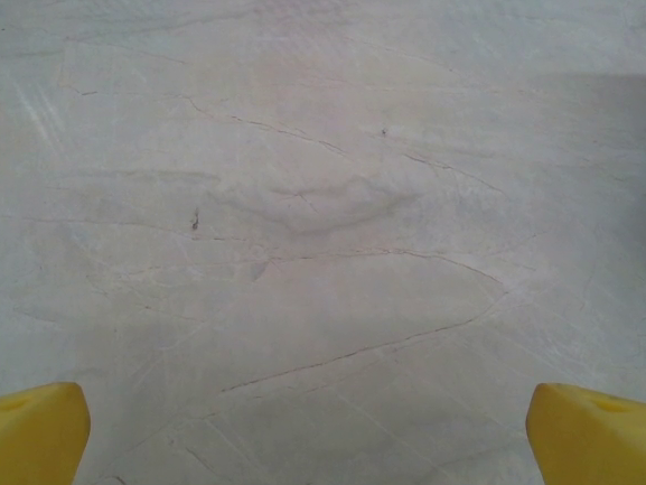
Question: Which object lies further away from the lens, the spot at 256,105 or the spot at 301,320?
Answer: the spot at 256,105

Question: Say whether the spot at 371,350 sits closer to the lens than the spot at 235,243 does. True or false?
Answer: true

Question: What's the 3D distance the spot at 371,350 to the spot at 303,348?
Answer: about 2.5cm

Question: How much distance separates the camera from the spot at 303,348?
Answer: about 16.3cm

